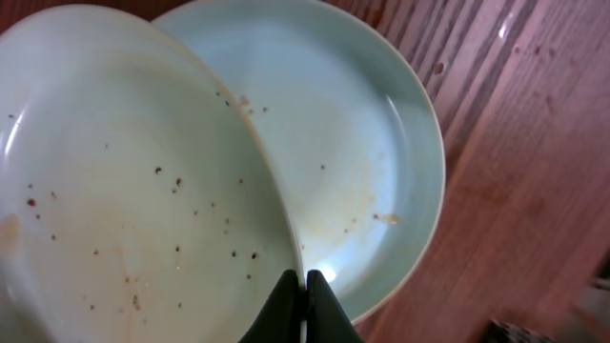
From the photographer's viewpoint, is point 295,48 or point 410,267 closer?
point 295,48

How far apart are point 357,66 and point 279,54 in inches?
1.64

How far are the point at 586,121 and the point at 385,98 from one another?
13.1 centimetres

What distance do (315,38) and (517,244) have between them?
0.186m

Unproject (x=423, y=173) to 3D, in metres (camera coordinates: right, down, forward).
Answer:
(0.072, 0.002, 0.183)

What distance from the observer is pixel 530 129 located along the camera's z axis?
0.186 m

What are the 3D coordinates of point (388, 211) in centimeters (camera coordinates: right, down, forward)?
(5.2, 2.4, 18.6)

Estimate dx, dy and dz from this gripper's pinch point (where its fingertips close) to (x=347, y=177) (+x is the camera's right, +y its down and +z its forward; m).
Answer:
(0.026, -0.031, 0.084)

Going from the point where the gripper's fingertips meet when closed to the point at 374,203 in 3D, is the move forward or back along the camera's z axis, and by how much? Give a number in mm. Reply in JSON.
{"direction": "forward", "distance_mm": 89}

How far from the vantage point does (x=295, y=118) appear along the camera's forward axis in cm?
16.8

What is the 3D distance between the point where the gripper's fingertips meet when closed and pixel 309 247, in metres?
0.092

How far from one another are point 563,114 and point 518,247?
89mm

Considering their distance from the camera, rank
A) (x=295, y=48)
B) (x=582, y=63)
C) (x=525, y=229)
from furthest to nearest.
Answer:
1. (x=525, y=229)
2. (x=582, y=63)
3. (x=295, y=48)

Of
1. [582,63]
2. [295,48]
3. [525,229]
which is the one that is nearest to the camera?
[295,48]

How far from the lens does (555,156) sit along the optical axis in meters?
0.192

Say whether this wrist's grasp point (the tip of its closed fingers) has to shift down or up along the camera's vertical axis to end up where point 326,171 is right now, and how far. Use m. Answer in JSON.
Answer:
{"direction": "up", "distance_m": 0.035}

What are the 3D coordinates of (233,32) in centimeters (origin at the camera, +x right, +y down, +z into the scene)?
(-3.4, -6.8, 15.3)

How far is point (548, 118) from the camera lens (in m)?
0.185

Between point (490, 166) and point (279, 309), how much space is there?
17.4 cm

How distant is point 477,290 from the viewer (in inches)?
8.28

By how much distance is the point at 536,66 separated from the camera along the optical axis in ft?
0.580

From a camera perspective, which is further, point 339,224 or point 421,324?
point 421,324

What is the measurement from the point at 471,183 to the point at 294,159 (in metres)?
0.111

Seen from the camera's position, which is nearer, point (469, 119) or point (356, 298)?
point (469, 119)

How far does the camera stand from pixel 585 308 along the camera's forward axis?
224 mm

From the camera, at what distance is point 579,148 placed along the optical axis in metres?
0.192

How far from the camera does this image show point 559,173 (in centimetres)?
19.5
